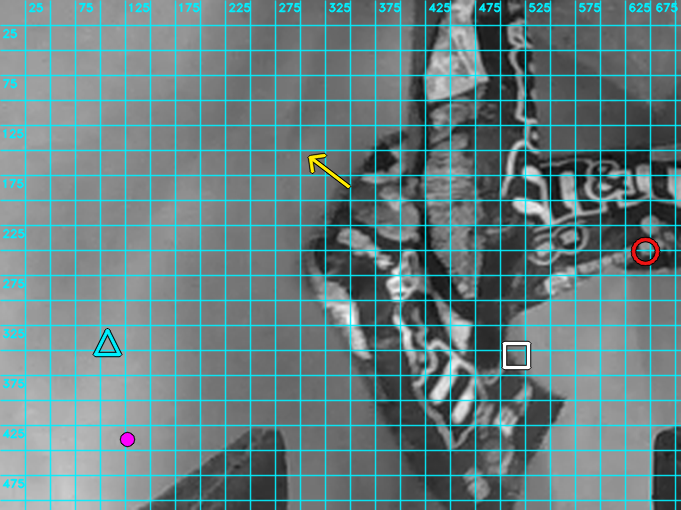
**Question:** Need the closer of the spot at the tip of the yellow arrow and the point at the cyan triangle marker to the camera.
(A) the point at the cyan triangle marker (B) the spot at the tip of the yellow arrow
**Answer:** A

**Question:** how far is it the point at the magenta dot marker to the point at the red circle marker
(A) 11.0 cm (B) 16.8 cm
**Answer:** B

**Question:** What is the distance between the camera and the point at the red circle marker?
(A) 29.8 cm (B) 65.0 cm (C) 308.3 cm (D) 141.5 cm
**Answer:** A

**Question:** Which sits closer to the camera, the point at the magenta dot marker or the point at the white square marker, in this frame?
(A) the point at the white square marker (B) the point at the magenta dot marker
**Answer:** B

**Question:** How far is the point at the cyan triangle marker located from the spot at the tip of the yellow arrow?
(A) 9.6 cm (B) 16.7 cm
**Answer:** A

